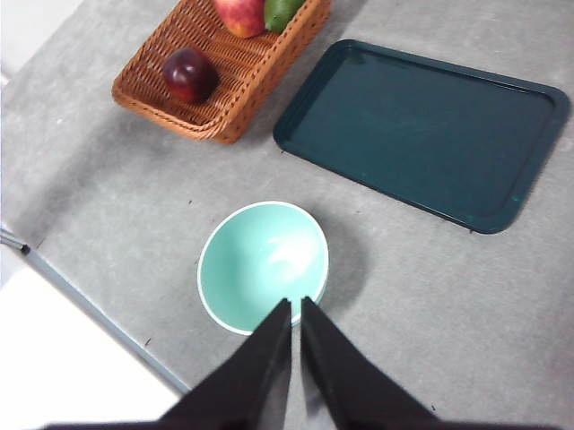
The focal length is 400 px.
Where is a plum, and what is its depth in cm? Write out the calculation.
Location: (190, 73)
Edges: (172, 92), (207, 57)
Size in pixels = √((207 − 172)² + (92 − 57)²) = 49 px
Physical size ≈ 6.2 cm
Distance from the camera = focal length × physical size / size in pixels = 400 × 6.2 / 49 = 50.6 cm
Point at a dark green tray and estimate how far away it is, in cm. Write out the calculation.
Location: (421, 130)
Edges: (309, 74), (541, 170)
Size in pixels = √((541 − 309)² + (170 − 74)²) = 251 px
Physical size ≈ 27.0 cm
Distance from the camera = focal length × physical size / size in pixels = 400 × 27.0 / 251 = 43.0 cm
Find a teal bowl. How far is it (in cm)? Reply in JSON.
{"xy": [263, 264], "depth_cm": 40.4}
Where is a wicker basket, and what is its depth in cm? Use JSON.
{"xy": [228, 117], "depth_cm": 42.7}
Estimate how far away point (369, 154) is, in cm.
42.0
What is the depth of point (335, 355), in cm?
8.6
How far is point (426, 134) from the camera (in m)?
0.41
